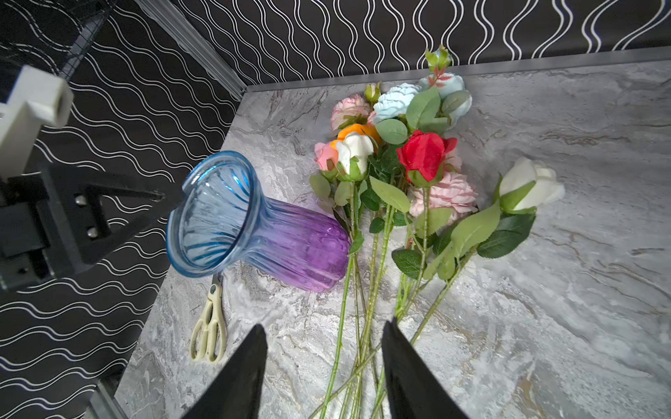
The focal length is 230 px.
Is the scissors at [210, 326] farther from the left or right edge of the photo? Right.
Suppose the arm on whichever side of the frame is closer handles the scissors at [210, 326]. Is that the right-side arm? No.
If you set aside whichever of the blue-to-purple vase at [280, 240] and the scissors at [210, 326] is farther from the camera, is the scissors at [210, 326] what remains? No.
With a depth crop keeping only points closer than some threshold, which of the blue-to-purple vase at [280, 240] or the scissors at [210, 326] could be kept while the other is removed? The blue-to-purple vase.
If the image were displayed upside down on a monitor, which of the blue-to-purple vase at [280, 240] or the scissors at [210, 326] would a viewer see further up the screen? The scissors.
